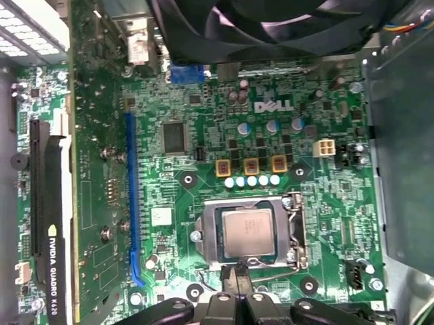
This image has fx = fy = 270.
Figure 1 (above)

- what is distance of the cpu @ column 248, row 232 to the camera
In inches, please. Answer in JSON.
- {"answer_in": 6.8}
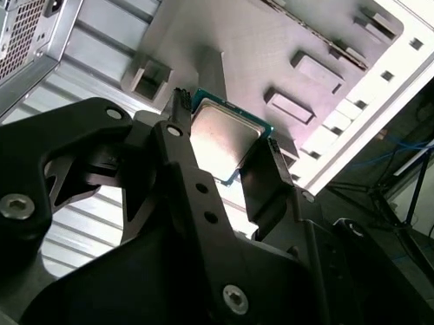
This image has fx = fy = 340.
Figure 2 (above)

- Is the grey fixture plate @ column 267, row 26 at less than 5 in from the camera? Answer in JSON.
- {"answer": false}
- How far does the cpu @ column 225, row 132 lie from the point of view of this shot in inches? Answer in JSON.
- {"answer_in": 5.7}
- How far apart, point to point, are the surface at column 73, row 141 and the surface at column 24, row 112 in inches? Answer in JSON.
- {"answer_in": 13.9}
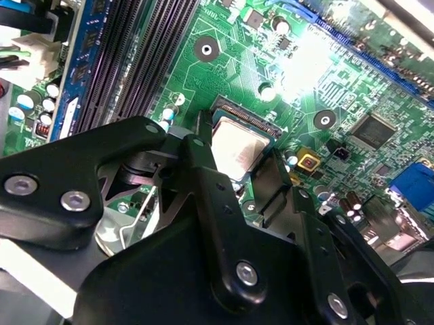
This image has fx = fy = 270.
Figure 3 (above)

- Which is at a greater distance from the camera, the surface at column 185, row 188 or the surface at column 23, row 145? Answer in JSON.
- {"answer": "surface at column 23, row 145"}
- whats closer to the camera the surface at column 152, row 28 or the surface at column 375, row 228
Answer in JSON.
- {"answer": "surface at column 152, row 28"}
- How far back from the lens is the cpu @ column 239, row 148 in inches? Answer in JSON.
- {"answer_in": 6.0}
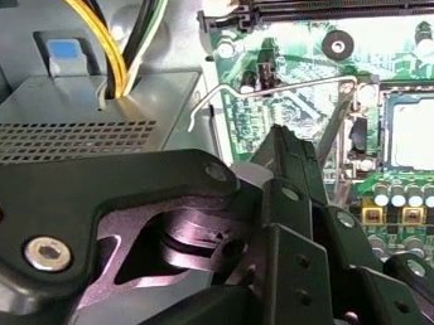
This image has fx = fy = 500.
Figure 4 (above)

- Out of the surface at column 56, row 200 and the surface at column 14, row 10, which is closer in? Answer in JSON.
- {"answer": "surface at column 56, row 200"}
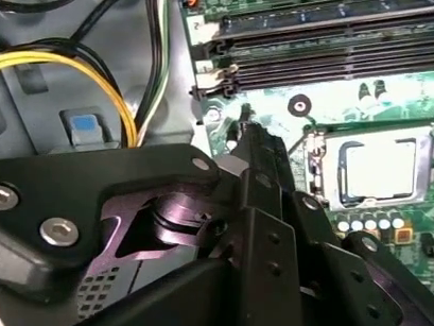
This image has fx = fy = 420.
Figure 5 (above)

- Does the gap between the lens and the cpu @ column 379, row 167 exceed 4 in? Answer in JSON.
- {"answer": true}
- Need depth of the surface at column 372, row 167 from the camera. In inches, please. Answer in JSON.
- {"answer_in": 8.4}
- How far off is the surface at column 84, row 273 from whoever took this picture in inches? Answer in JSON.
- {"answer_in": 2.9}
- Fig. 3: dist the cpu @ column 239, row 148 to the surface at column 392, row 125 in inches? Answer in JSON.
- {"answer_in": 3.4}
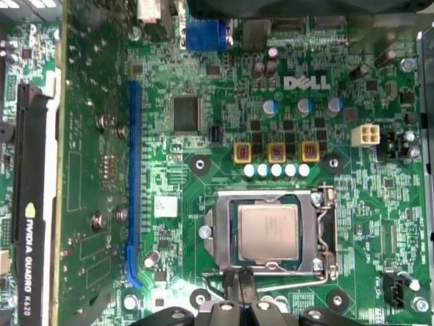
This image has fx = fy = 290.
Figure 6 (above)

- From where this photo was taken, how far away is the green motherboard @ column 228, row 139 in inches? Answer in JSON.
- {"answer_in": 6.5}
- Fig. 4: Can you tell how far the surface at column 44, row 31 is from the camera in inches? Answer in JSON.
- {"answer_in": 9.0}
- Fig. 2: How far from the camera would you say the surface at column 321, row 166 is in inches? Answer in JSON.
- {"answer_in": 17.5}
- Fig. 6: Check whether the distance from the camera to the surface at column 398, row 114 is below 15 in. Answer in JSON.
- {"answer": true}
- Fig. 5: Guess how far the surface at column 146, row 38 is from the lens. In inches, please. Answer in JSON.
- {"answer_in": 8.3}
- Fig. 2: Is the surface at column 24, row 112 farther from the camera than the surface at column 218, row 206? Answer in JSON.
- {"answer": true}
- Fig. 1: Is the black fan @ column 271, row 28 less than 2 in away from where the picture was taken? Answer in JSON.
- {"answer": false}
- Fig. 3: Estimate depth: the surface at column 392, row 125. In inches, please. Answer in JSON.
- {"answer_in": 5.9}
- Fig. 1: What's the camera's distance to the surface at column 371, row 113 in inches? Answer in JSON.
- {"answer_in": 7.6}
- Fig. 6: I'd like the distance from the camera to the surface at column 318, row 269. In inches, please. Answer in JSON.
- {"answer_in": 6.2}
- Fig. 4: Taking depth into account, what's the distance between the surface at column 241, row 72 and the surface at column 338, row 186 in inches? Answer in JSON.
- {"answer_in": 2.8}
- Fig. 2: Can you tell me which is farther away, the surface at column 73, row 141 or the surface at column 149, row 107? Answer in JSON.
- {"answer": "surface at column 149, row 107"}
